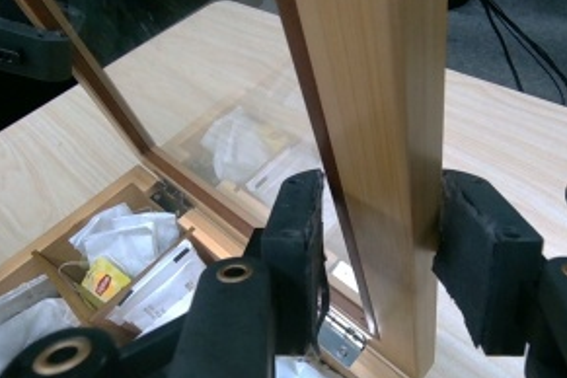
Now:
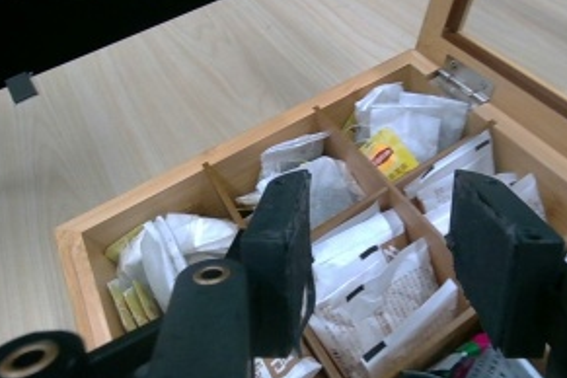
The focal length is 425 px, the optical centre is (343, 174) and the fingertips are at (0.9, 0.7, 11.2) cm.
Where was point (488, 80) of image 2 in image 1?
[186, 190]
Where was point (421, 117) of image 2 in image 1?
[134, 238]
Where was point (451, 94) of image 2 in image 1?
[165, 206]
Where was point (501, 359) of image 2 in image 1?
out of view
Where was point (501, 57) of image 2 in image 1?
[184, 172]
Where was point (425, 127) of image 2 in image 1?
[139, 246]
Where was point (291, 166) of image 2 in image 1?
[8, 317]
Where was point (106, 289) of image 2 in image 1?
out of view
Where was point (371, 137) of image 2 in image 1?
[90, 268]
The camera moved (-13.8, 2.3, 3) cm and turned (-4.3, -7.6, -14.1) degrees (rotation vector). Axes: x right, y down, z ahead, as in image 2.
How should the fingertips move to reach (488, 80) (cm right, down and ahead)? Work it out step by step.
Same point in image 1: (186, 190)
Lens distortion: small
Corrected for the turn = (186, 190) rotated by (4.3, 7.6, 14.1) degrees = (251, 128)
Parallax in x = 251 − 488 = -237 px
Pixels from centre = 251 − 343 = -92 px
Depth = (focal length × move right − pixels from centre × move ahead) / parallax = (425 × (-13.8) − (-92) × 3) / (-237) = (-5865 − (-276)) / (-237) = -5589 / (-237) = 23.6 cm
Right of the camera = (x − centre x) × depth / focal length = (488 − 343) × 23.6 / 425 = 8.1 cm
Down from the camera = (y − centre y) × depth / focal length = (80 − 174) × 23.6 / 425 = -5.2 cm
From the fingertips = (right, down, depth) − fingertips = (8.1, -5.2, 23.6) − (0.9, 0.7, 11.2) = (7.2, -5.9, 12.4) cm
Would the fingertips close on that exact spot? no
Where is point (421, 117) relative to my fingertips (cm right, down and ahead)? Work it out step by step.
Same point in image 1: (134, 238)
Lens distortion: small
Corrected for the turn = (134, 238) rotated by (4.3, 7.6, 14.1) degrees = (196, 160)
Parallax in x = 196 − 421 = -225 px
Pixels from centre = 196 − 343 = -147 px
Depth = (focal length × move right − pixels from centre × move ahead) / parallax = (425 × (-13.8) − (-147) × 3) / (-225) = (-5865 − (-441)) / (-225) = -5424 / (-225) = 24.1 cm
Right of the camera = (x − centre x) × depth / focal length = (421 − 343) × 24.1 / 425 = 4.4 cm
Down from the camera = (y − centre y) × depth / focal length = (117 − 174) × 24.1 / 425 = -3.2 cm
From the fingertips = (right, down, depth) − fingertips = (4.4, -3.2, 24.1) − (0.9, 0.7, 11.2) = (3.5, -3.9, 12.9) cm
Would the fingertips close on that exact spot? no
